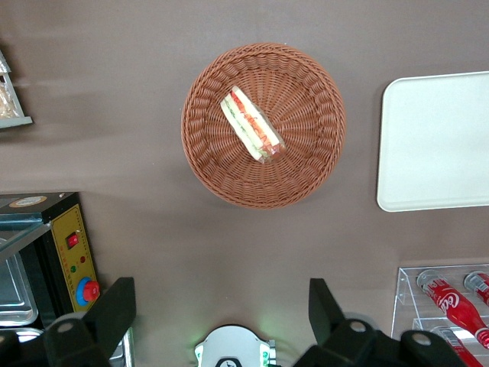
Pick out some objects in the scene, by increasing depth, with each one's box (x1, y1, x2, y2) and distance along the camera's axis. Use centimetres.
- clear plastic package: [221, 86, 286, 163]; 48.4 cm
- brown wicker basket: [182, 43, 345, 209]; 55.1 cm
- red soda bottle: [416, 270, 489, 349]; 55.9 cm
- white tray: [377, 72, 489, 212]; 58.7 cm
- clear plastic bin: [391, 265, 489, 366]; 70.3 cm

